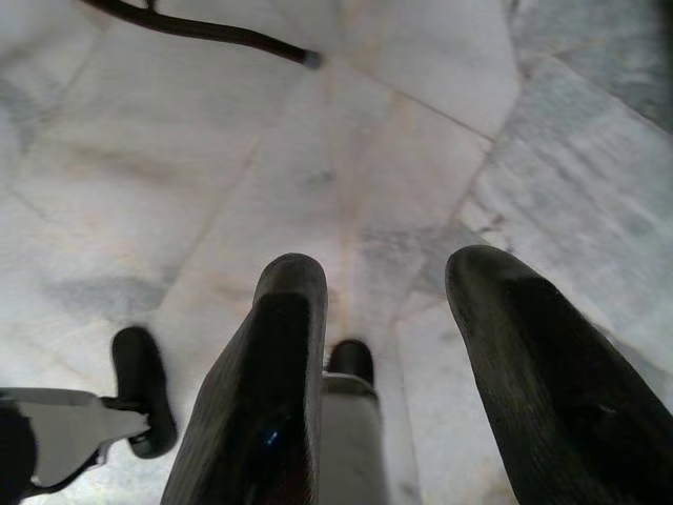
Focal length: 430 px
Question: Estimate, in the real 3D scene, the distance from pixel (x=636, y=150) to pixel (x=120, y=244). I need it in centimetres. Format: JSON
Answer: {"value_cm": 80.9}

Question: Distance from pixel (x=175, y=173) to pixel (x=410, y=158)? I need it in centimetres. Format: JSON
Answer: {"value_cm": 36.9}

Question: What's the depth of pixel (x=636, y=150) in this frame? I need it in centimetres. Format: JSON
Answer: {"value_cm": 63.7}

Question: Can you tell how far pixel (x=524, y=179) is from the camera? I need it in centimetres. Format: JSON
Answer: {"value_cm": 64.0}

